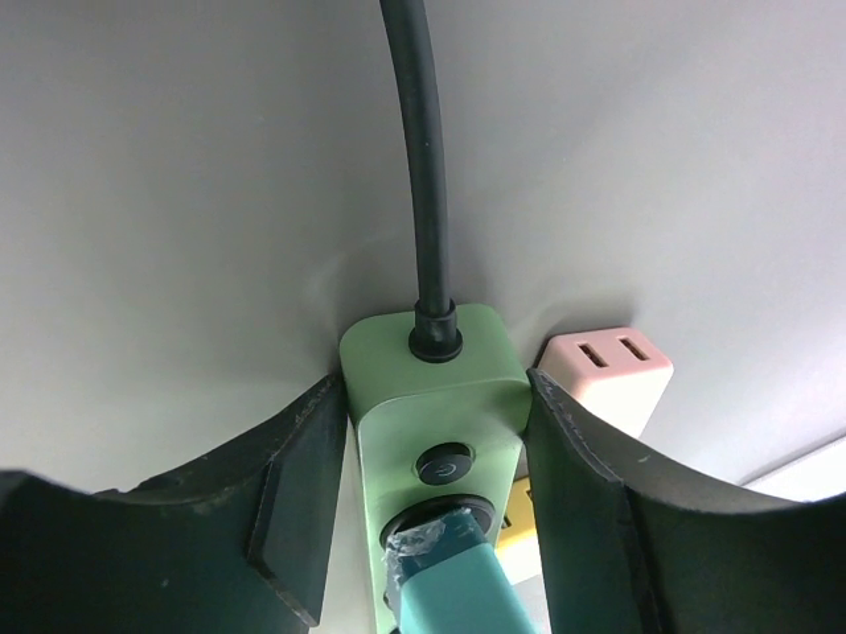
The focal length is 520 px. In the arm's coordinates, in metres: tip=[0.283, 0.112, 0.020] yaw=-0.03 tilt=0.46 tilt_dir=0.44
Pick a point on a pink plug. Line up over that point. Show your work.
Pink plug: at (612, 370)
Going straight down, the gripper lands at: (433, 384)
Offset right in the picture: about 0.058 m
Offset up in the picture: about -0.008 m, after correcting for the viewing angle (in raw pixels, the point is above the landing spot)
Picture right, in the arm's axes = (cos(yaw), sin(yaw)) = (cos(-0.03), sin(-0.03)) = (1.000, -0.030)
Picture up, in the arm's axes = (-sin(yaw), cos(yaw)) = (0.030, 1.000)
Move = offset right * picture right + offset up * picture up = 0.058 * (1.000, -0.030) + (-0.008) * (0.030, 1.000) = (0.058, -0.010) m
New position = tip + move = (0.283, 0.112) + (0.058, -0.010) = (0.341, 0.102) m
Length of the move = sqrt(0.058^2 + (-0.010)^2) = 0.059 m
Lined up before moving (within 0.02 m)? 0.059 >= 0.02, so no
